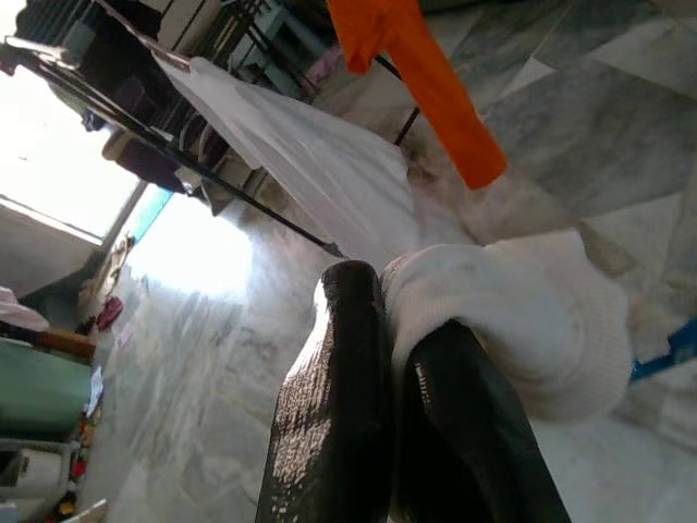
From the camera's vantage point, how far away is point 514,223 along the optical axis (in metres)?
0.964

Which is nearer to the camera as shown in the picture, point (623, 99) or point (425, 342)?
point (425, 342)

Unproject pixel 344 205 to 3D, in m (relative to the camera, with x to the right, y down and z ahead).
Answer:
(-0.013, -0.085, 0.664)

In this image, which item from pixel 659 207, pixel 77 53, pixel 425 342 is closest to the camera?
pixel 425 342

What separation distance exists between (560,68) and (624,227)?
1.507 feet

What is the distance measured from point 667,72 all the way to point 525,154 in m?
0.304

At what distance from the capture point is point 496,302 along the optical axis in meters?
0.077

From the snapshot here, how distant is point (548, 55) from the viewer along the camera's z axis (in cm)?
110.2

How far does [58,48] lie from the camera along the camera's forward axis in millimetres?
553

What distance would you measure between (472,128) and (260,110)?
0.421 meters

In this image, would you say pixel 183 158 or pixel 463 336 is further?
pixel 183 158

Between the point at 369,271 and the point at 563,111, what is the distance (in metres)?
1.096

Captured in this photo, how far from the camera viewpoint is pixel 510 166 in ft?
3.385

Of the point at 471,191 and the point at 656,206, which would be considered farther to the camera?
the point at 471,191

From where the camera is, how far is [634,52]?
0.953 meters

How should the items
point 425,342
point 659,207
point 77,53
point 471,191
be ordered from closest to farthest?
point 425,342 < point 77,53 < point 659,207 < point 471,191

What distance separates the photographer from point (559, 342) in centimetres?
8.6

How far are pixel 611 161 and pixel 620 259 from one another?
0.701ft

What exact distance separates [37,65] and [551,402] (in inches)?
51.90

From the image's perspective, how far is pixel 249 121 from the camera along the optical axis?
641mm

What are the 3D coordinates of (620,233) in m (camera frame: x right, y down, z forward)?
(0.512, -0.054, 0.842)

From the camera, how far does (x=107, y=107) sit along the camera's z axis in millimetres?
1115

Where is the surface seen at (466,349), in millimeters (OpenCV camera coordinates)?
(16, 13, 63)
